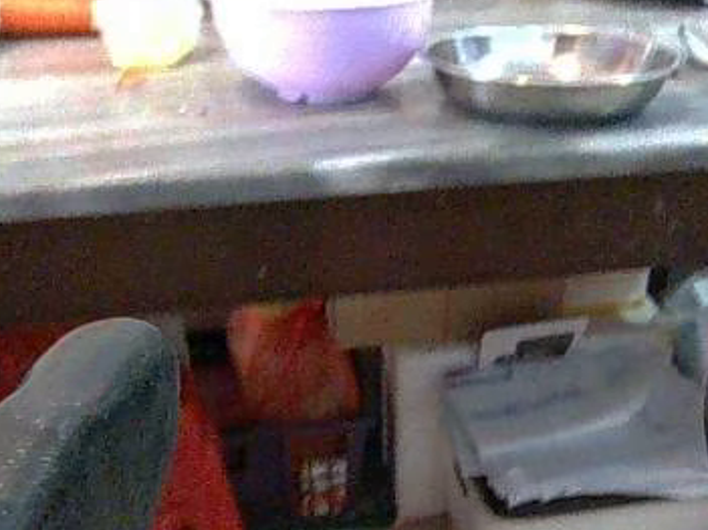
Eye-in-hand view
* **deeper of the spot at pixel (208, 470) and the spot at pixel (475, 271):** spot at pixel (208, 470)
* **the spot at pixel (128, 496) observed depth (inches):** 3.3
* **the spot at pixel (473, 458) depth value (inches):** 35.1
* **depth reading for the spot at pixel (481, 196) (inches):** 17.5
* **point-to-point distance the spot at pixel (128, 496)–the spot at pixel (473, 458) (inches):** 33.3
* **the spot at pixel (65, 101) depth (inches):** 21.4
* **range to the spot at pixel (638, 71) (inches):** 20.7
